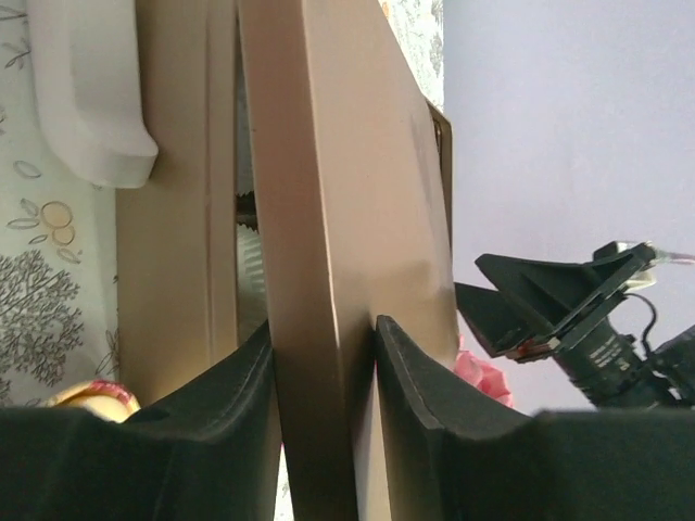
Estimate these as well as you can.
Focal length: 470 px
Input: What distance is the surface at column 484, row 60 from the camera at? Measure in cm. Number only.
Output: 67.5
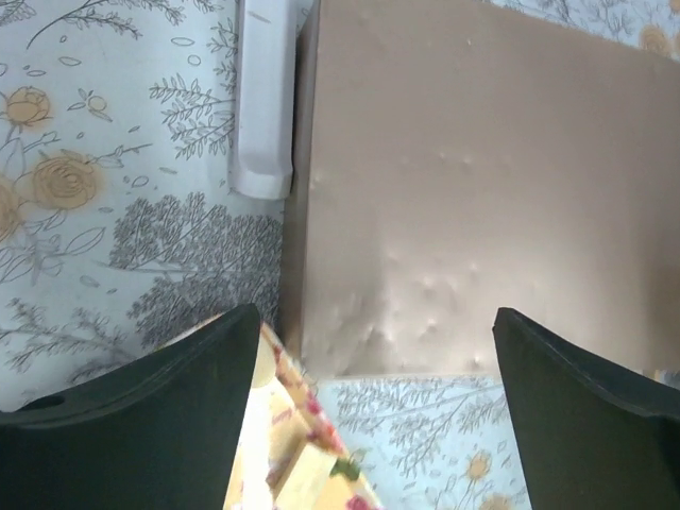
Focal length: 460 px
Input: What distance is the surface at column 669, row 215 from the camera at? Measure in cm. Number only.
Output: 26.7
